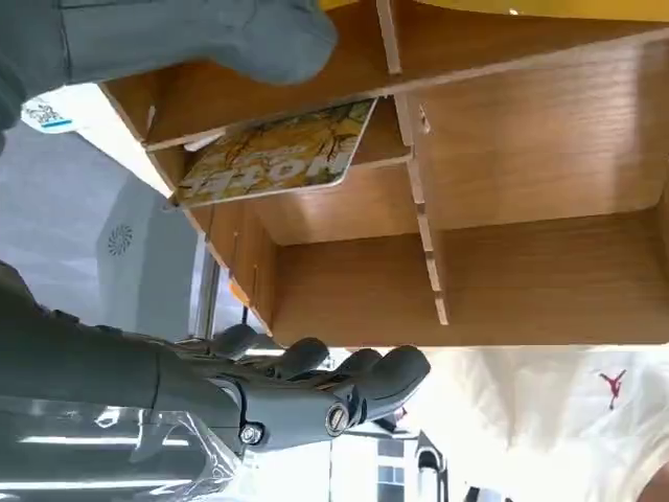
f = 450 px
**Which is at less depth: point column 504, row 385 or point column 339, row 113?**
point column 339, row 113

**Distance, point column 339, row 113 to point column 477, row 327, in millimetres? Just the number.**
134

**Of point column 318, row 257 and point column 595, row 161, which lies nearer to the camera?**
point column 595, row 161

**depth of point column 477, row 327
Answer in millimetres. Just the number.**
228

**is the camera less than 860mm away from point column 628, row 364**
yes

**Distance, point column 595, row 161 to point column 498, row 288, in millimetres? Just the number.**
70

